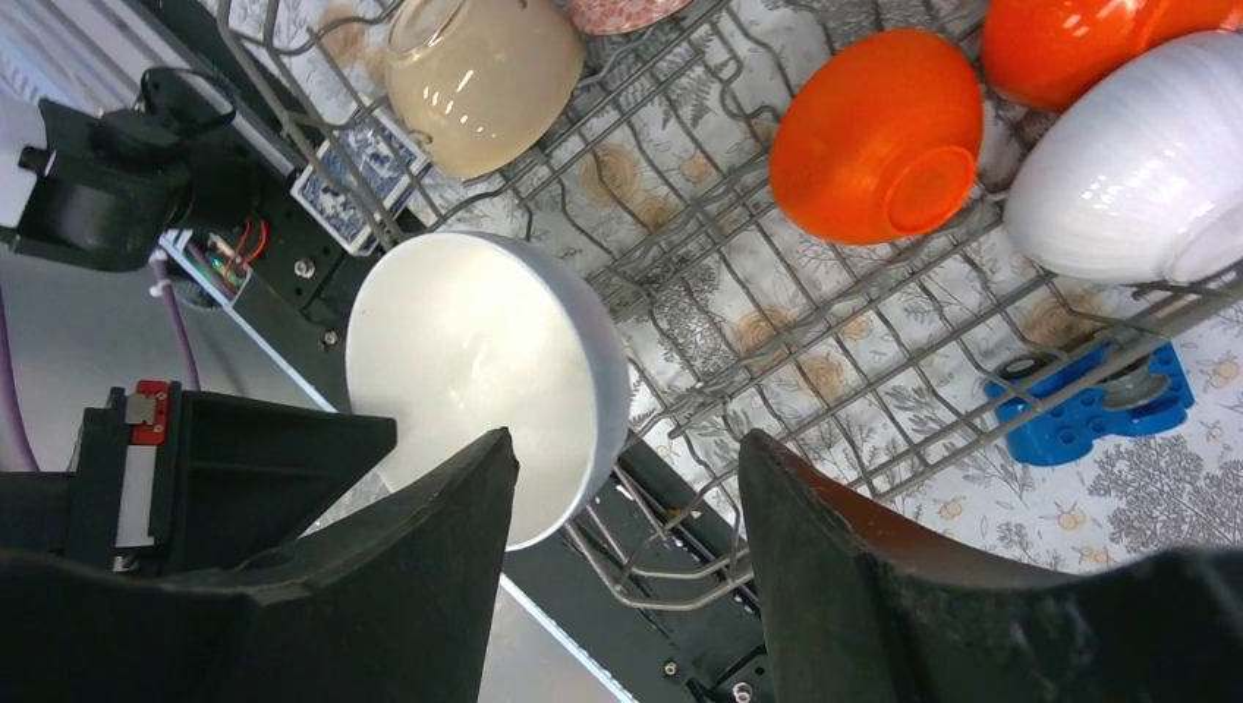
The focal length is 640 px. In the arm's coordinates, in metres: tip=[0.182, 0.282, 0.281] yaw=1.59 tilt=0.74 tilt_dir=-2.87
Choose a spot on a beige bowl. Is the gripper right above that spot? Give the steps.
Beige bowl: pixel (485, 54)
Where the gripper would land: (726, 319)
Error right in the image ≈ -0.114 m
Error up in the image ≈ 0.143 m
Image right, in the arm's axes = (cos(yaw), sin(yaw)) = (cos(1.59), sin(1.59)) = (-0.019, 1.000)
Image up, in the arm's axes = (-sin(yaw), cos(yaw)) = (-1.000, -0.019)
Move = error right · image right + error up · image up = -0.114 · (-0.019, 1.000) + 0.143 · (-1.000, -0.019) = (-0.141, -0.117) m
New position = tip + move = (0.182, 0.282) + (-0.141, -0.117) = (0.041, 0.165) m
Length of the move = √((-0.141)² + (-0.117)²) = 0.183 m
Lined up (within 0.02 m)? 0.183 ≥ 0.02, so no
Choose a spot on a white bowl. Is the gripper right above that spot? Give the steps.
White bowl: pixel (485, 352)
Where the gripper would land: (726, 319)
Error right in the image ≈ -0.084 m
Error up in the image ≈ 0.003 m
Image right, in the arm's axes = (cos(yaw), sin(yaw)) = (cos(1.59), sin(1.59)) = (-0.019, 1.000)
Image up, in the arm's axes = (-sin(yaw), cos(yaw)) = (-1.000, -0.019)
Move = error right · image right + error up · image up = -0.084 · (-0.019, 1.000) + 0.003 · (-1.000, -0.019) = (-0.001, -0.084) m
New position = tip + move = (0.182, 0.282) + (-0.001, -0.084) = (0.181, 0.198) m
Length of the move = √((-0.001)² + (-0.084)²) = 0.084 m
Lined up (within 0.02 m)? 0.084 ≥ 0.02, so no
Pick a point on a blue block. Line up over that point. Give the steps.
Blue block: pixel (1054, 440)
Where the gripper would land: (726, 319)
Error right in the image ≈ 0.184 m
Error up in the image ≈ -0.061 m
Image right, in the arm's axes = (cos(yaw), sin(yaw)) = (cos(1.59), sin(1.59)) = (-0.019, 1.000)
Image up, in the arm's axes = (-sin(yaw), cos(yaw)) = (-1.000, -0.019)
Move = error right · image right + error up · image up = 0.184 · (-0.019, 1.000) + (-0.061) · (-1.000, -0.019) = (0.058, 0.185) m
New position = tip + move = (0.182, 0.282) + (0.058, 0.185) = (0.240, 0.467) m
Length of the move = √(0.058² + 0.185²) = 0.194 m
Already lined up (within 0.02 m)? 0.194 ≥ 0.02, so no
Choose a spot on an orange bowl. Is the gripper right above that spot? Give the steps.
Orange bowl: pixel (883, 123)
Where the gripper would land: (726, 319)
Error right in the image ≈ 0.078 m
Error up in the image ≈ 0.100 m
Image right, in the arm's axes = (cos(yaw), sin(yaw)) = (cos(1.59), sin(1.59)) = (-0.019, 1.000)
Image up, in the arm's axes = (-sin(yaw), cos(yaw)) = (-1.000, -0.019)
Move = error right · image right + error up · image up = 0.078 · (-0.019, 1.000) + 0.100 · (-1.000, -0.019) = (-0.101, 0.076) m
New position = tip + move = (0.182, 0.282) + (-0.101, 0.076) = (0.081, 0.358) m
Length of the move = √((-0.101)² + 0.076²) = 0.126 m
Lined up (within 0.02 m)? 0.126 ≥ 0.02, so no
